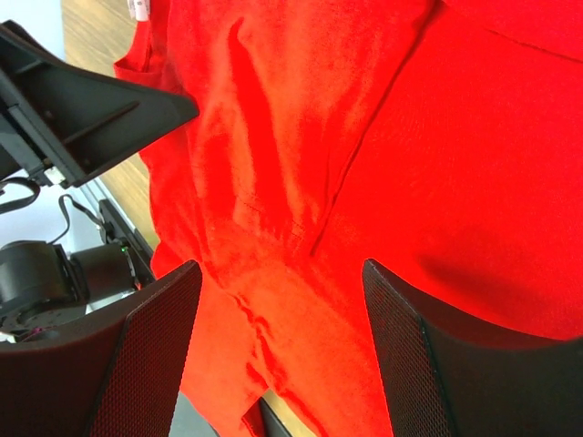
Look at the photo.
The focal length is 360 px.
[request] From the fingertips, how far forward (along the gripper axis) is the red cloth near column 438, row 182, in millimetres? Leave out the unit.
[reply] 27
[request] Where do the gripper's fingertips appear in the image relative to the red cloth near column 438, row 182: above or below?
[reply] below
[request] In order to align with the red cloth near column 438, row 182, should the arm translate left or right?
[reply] right
